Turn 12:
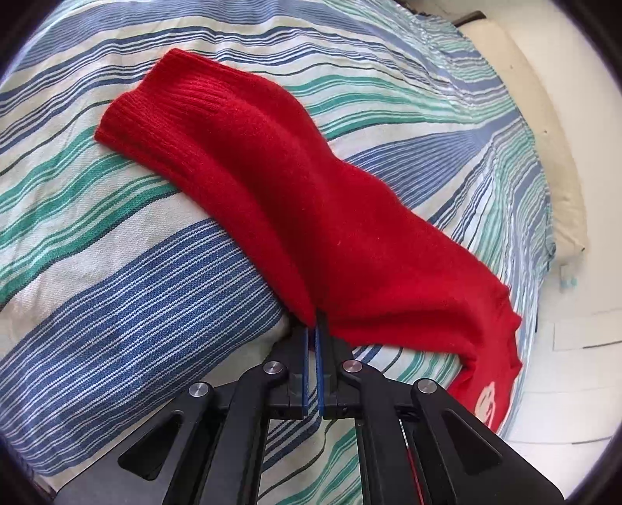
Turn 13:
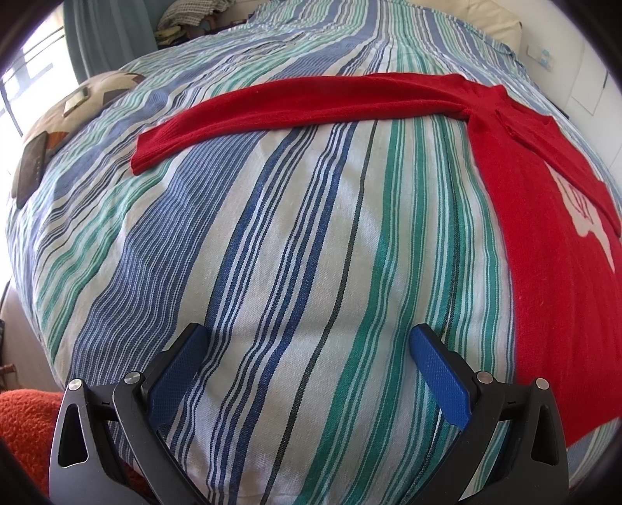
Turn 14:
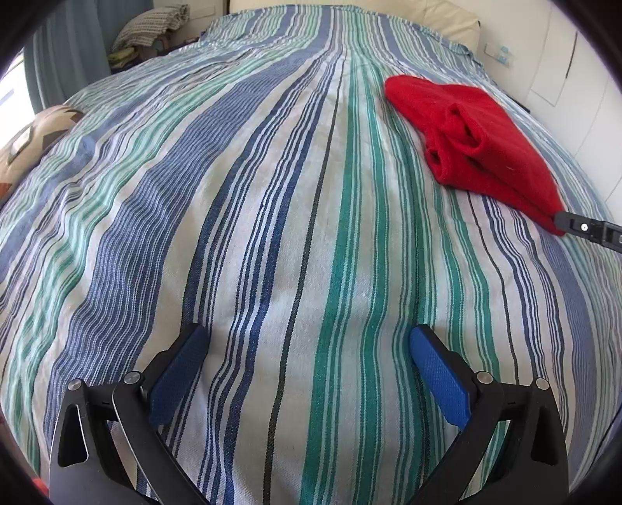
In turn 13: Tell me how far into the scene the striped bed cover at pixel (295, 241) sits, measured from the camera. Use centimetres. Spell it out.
Eleven centimetres
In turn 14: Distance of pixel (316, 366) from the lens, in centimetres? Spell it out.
Eight centimetres
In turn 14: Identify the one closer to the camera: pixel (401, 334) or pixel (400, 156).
Pixel (401, 334)
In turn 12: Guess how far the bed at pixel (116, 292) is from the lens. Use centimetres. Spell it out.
Six centimetres
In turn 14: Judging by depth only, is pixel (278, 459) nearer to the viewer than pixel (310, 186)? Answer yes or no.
Yes
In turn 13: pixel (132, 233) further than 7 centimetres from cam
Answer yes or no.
Yes
